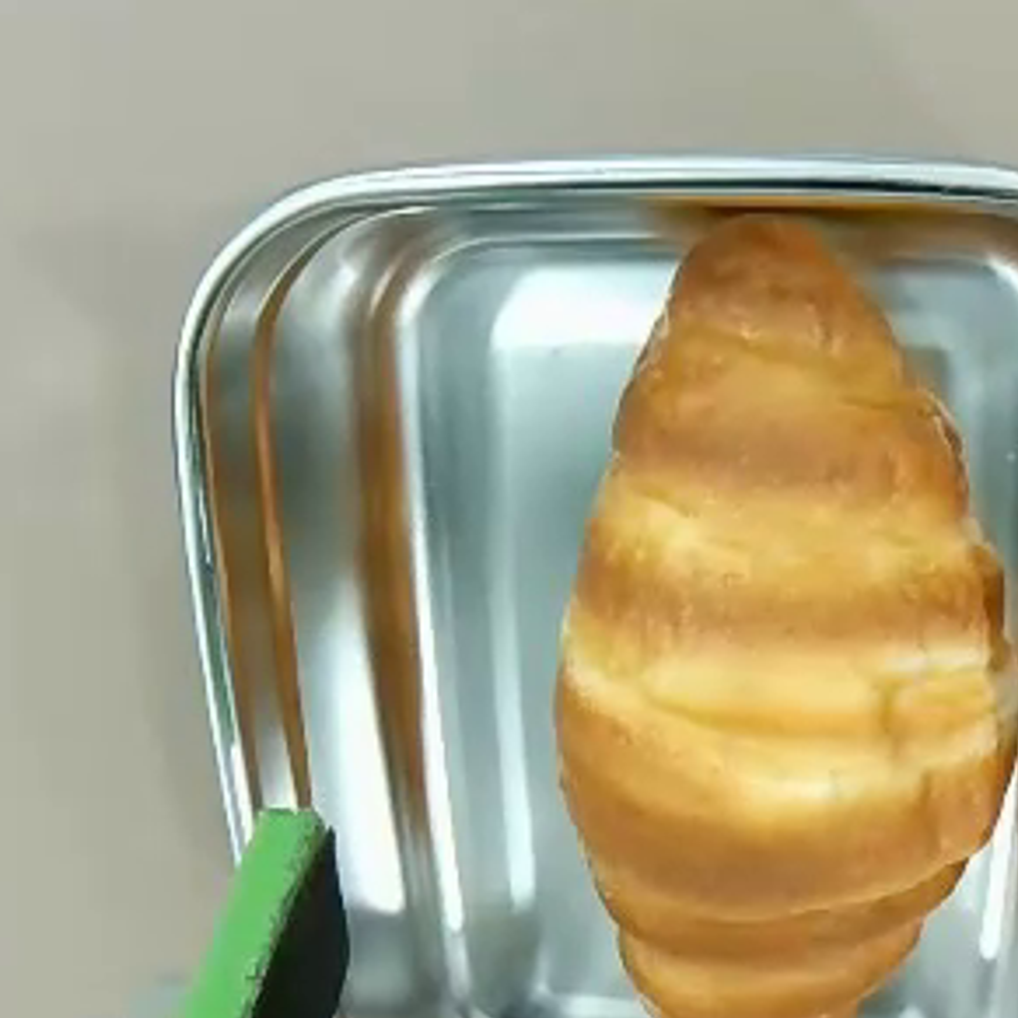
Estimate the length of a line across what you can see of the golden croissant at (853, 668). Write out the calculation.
Actual size ≈ 6.1 cm
Opposite edges: (561, 668), (1016, 668)
Apparent size = 1016 − 561 = 455 px
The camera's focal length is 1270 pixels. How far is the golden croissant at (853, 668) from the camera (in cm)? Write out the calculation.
Distance from the camera = focal length × actual size ÷ apparent size = 1270 × 6.1 ÷ 455 = 17.0 cm
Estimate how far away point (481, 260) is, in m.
0.191
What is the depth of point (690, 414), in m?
0.163
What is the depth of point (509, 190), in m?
0.143
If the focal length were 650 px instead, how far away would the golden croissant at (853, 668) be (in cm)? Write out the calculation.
Distance from the camera = focal length × actual size ÷ apparent size = 650 × 6.1 ÷ 455 = 8.7 cm
